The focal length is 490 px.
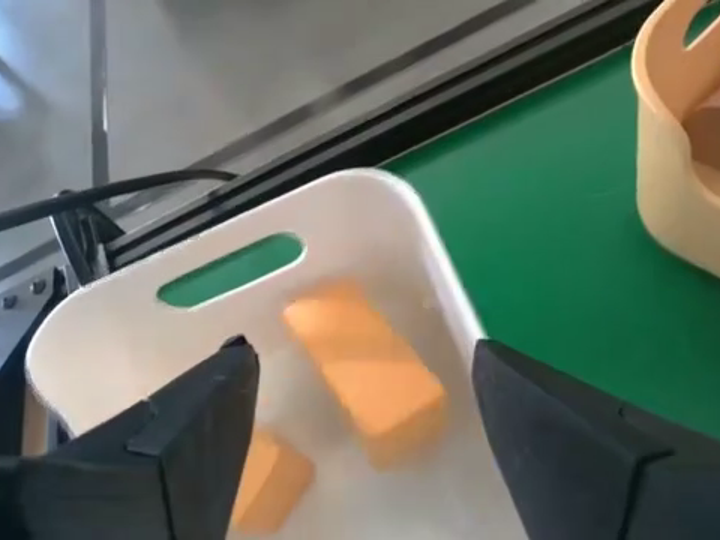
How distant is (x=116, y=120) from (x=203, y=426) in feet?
7.056

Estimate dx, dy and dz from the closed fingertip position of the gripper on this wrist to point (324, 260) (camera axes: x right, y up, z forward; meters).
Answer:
(-0.015, 0.024, 0.070)

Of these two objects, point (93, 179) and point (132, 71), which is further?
point (132, 71)

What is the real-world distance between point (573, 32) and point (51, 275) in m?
0.307

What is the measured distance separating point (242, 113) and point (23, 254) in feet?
3.022

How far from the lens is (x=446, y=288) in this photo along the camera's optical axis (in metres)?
0.139

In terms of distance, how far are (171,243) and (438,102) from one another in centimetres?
16.2

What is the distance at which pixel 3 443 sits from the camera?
0.231 m

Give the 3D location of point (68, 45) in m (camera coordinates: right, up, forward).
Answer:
(-1.473, 1.134, 2.336)

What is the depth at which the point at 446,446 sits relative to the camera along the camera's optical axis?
183 millimetres

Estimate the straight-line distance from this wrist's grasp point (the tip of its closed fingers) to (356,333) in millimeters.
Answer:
61

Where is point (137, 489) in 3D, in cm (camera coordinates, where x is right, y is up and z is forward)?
(-2.4, -2.4, 5.0)

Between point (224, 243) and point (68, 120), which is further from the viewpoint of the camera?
point (68, 120)

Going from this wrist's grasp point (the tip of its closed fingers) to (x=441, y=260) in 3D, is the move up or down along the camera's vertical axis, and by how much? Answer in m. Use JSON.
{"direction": "up", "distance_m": 0.023}

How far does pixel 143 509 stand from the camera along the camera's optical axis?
0.051 meters

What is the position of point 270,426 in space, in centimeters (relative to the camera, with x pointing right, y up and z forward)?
(-3.8, -6.7, 20.5)

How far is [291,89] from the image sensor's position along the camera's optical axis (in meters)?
1.686

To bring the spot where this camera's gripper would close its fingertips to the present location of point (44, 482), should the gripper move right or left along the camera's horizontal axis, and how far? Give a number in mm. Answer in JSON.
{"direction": "left", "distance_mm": 26}

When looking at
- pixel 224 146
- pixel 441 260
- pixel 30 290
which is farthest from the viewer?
pixel 224 146

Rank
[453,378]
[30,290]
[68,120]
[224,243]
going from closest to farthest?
[224,243]
[453,378]
[30,290]
[68,120]

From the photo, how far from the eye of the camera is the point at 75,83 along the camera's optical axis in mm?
2132

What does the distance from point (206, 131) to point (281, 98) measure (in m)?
0.293

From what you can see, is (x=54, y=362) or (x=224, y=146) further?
(x=224, y=146)

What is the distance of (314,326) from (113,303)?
0.074m

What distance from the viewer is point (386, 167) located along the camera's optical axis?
0.871 feet

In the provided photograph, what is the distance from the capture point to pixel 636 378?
18.3 centimetres

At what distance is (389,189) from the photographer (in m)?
0.154
